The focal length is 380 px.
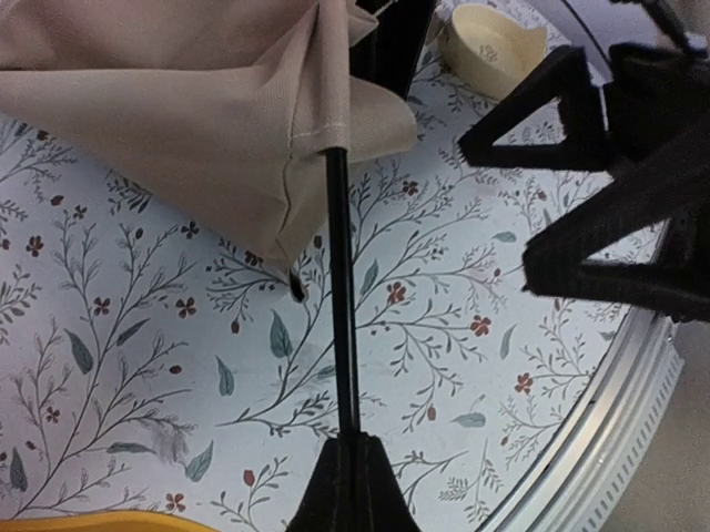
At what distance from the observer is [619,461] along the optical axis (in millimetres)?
271

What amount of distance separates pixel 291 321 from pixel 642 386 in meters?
0.363

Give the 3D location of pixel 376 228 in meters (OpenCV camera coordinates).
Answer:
(0.019, -0.024, 0.282)

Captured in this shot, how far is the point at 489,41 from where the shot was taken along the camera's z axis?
0.381 m

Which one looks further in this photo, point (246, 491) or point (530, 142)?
point (530, 142)

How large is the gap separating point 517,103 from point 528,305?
194 mm

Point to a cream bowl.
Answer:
(487, 43)

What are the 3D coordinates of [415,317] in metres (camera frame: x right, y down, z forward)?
(0.046, 0.041, 0.269)

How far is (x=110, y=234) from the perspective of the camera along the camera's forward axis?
234 mm

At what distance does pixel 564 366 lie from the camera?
287 mm

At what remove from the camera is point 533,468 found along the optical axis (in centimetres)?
25.3

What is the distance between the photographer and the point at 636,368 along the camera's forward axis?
30.6 cm

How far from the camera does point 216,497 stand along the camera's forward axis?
201mm

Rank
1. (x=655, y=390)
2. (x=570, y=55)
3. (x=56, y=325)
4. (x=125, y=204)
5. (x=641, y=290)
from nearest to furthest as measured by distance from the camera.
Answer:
(x=641, y=290)
(x=570, y=55)
(x=56, y=325)
(x=125, y=204)
(x=655, y=390)

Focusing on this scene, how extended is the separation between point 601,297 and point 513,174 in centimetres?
27.5

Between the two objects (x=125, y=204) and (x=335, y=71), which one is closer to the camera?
(x=335, y=71)

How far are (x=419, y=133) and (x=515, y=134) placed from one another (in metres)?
0.115

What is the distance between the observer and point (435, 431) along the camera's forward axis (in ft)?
0.810
